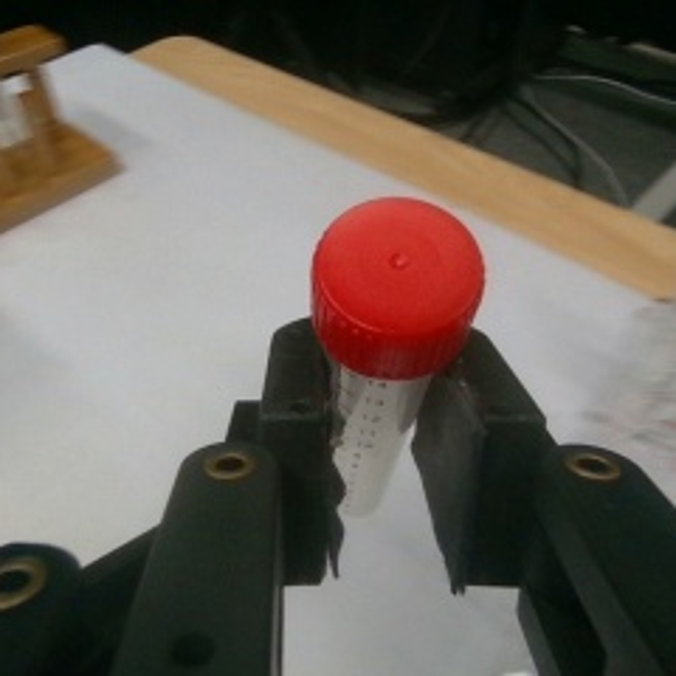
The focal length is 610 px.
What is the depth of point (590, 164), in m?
1.51
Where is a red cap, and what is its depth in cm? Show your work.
Pixel: (395, 263)
Opposite edges: (398, 198), (398, 378)
Size in the image = 378 - 198 = 180 px
Physical size ≈ 2.2 cm
Distance = focal length · physical size / size in the image = 610 · 2.2 / 180 = 7.5 cm
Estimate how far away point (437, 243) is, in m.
0.07
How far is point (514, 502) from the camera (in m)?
0.07
